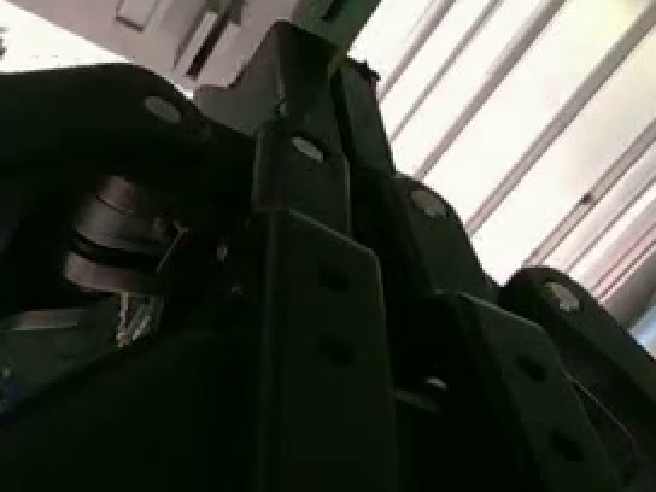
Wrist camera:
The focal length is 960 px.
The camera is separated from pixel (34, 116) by 9.7 centimeters.
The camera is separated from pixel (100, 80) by 10.8 centimeters.
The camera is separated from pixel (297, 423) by 7.5 centimeters.
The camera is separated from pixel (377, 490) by 7.3 centimeters.
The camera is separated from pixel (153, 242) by 11.2 centimeters.
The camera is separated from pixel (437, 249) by 12.1 centimeters.
